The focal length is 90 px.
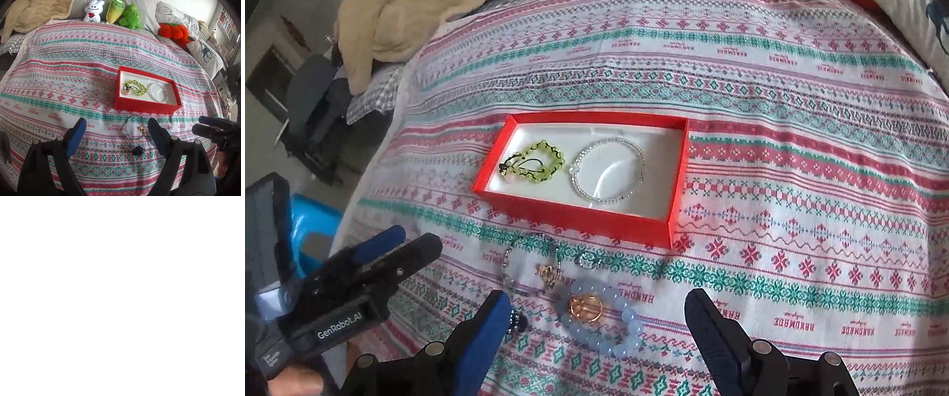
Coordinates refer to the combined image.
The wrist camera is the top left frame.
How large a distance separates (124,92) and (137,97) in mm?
34

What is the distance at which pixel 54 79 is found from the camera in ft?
0.655

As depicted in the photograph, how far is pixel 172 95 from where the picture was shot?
0.769ft

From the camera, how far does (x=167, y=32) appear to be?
574mm

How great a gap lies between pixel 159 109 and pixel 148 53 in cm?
27.1

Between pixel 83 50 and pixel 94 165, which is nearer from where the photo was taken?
pixel 94 165

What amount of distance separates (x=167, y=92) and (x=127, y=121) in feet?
0.473

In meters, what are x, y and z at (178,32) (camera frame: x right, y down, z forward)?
(0.528, -0.532, 0.517)

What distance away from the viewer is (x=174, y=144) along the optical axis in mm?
60

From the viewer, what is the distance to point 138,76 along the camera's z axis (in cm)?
23.6

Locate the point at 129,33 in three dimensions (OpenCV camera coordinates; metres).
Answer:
(0.065, -0.294, 0.377)

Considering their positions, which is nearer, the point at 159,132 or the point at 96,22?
the point at 159,132

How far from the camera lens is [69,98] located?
0.623 feet

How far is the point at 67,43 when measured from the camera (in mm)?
303

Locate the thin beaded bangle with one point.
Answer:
(136, 127)

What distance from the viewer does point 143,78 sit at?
23.8cm

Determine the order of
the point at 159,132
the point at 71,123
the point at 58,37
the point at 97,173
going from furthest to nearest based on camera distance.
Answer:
the point at 58,37, the point at 71,123, the point at 97,173, the point at 159,132

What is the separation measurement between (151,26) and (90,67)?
2.250 feet
